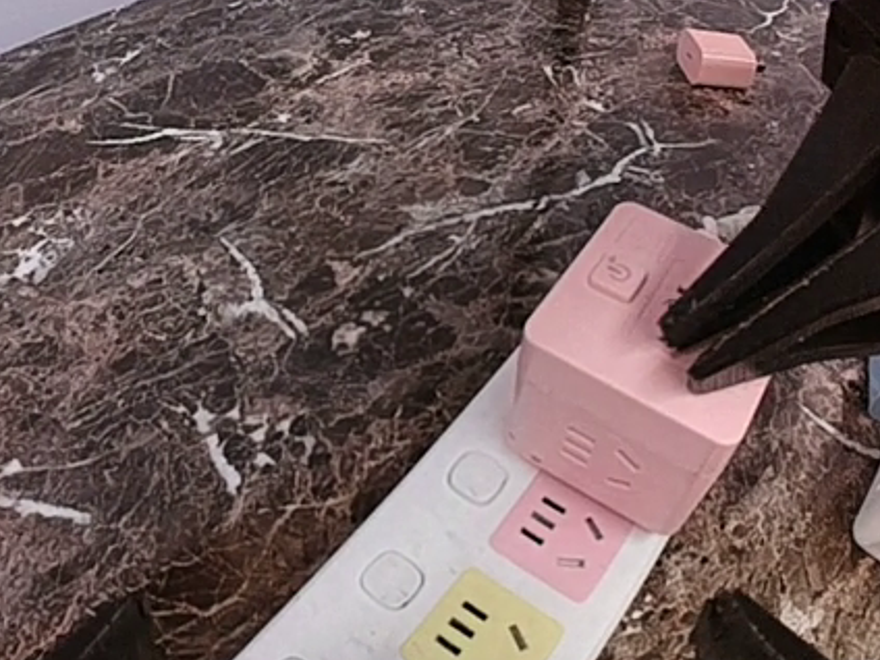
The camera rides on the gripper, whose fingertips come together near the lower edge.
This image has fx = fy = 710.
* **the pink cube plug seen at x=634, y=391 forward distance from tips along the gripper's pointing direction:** 7.4 cm
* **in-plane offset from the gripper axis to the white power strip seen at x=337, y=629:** left 2.5 cm / down 7.4 cm
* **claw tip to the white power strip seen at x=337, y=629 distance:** 9.7 cm
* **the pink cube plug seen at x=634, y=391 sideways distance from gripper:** right 4.8 cm
